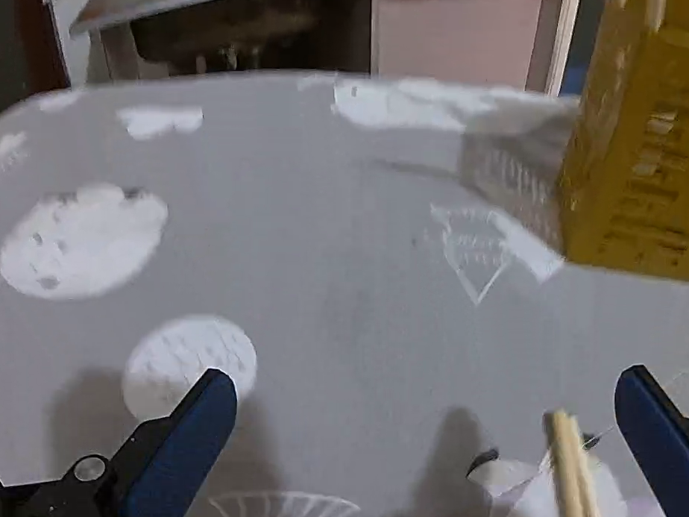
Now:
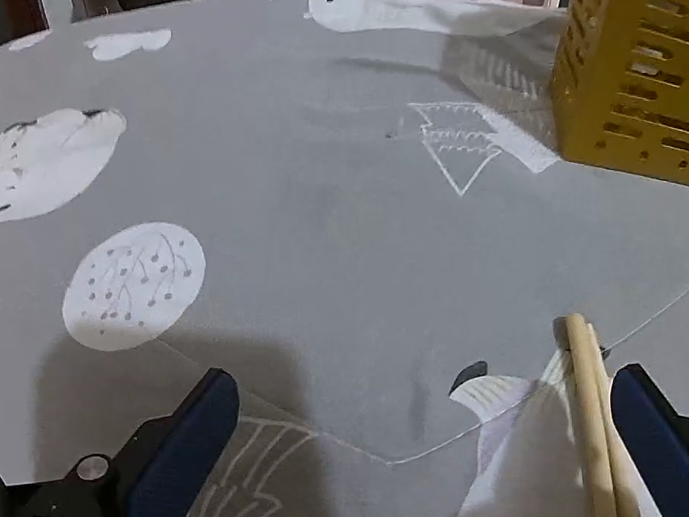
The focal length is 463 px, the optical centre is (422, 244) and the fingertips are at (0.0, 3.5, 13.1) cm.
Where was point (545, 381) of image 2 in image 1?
[544, 464]
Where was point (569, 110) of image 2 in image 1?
[574, 219]
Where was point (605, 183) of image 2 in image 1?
[603, 287]
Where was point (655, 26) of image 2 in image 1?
[653, 149]
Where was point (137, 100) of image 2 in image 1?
[176, 185]
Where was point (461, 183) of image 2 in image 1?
[477, 291]
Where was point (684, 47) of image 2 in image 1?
[678, 166]
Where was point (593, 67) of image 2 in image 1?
[598, 185]
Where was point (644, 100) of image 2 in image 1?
[641, 213]
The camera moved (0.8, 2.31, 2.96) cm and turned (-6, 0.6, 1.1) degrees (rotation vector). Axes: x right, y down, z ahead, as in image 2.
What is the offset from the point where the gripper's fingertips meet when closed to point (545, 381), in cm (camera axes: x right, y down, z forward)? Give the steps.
Same point in image 1: (544, 464)
Lens distortion: too large to triangulate
Estimated depth ≈ 13.6 cm
Right of the camera ≈ 3.8 cm
Down from the camera ≈ 4.3 cm
From the fingertips = (right, down, depth) − fingertips = (3.8, 4.3, 13.6) − (0.0, 3.5, 13.1) = (3.8, 0.8, 0.5) cm
If I closed now, would that point be between the fingertips? maybe
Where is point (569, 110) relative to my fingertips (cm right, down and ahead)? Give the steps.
Same point in image 1: (574, 219)
Lens distortion: too large to triangulate
Estimated depth ≈ 20.1 cm
Right of the camera ≈ 6.8 cm
Down from the camera ≈ -6.2 cm
From the fingertips = (right, down, depth) − fingertips = (6.8, -6.2, 20.1) − (0.0, 3.5, 13.1) = (6.8, -9.7, 7.0) cm
If I closed now, would that point be between the fingertips? no
